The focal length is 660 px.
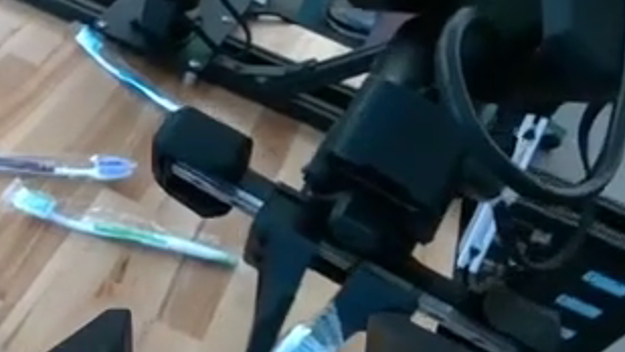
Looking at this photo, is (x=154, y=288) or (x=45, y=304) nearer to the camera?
(x=45, y=304)

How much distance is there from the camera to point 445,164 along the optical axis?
0.249 meters

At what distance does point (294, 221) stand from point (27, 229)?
305 mm

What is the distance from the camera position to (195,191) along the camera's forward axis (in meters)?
0.319

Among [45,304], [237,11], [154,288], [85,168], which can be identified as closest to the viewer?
[45,304]

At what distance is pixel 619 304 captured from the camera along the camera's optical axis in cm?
76.0

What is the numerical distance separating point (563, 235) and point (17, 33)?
610 mm

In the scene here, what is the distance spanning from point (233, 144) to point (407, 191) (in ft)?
0.266

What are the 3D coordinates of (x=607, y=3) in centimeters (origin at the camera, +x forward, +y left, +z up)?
(26.8, -10.5, 6.2)

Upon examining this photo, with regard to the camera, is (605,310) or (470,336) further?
(605,310)

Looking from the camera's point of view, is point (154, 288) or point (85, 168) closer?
point (154, 288)

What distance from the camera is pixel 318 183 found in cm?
28.4

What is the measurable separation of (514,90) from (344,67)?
15.53 inches

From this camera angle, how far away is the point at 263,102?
720 millimetres

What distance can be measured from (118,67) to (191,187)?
0.394m

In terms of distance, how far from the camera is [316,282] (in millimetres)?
575

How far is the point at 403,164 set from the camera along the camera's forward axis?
0.816ft

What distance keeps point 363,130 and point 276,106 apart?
0.479 m

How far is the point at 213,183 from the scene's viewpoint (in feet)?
0.985

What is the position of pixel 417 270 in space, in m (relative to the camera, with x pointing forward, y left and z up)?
(0.289, -0.043, -0.040)

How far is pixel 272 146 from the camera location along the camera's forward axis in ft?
2.227

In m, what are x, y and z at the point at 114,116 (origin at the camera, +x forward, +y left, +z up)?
(0.623, 0.193, 0.059)

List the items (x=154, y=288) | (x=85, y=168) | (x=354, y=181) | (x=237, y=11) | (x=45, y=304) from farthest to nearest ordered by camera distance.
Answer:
(x=237, y=11) → (x=85, y=168) → (x=154, y=288) → (x=45, y=304) → (x=354, y=181)
